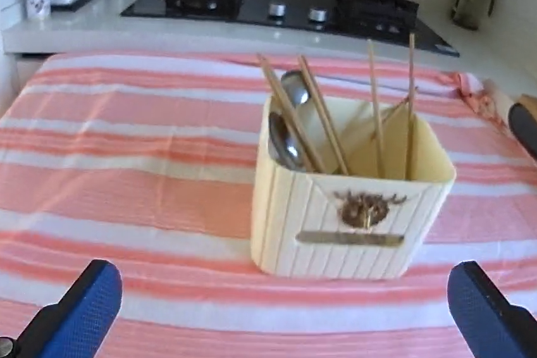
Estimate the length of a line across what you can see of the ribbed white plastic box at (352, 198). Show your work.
True size ≈ 17.5 cm
Edge pixels: (348, 278), (359, 100)
Apparent size = sqrt((359 - 348)^2 + (278 - 100)^2) = 178 px
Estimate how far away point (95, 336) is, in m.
0.089
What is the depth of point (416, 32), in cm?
89.2
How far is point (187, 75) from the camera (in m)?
0.637
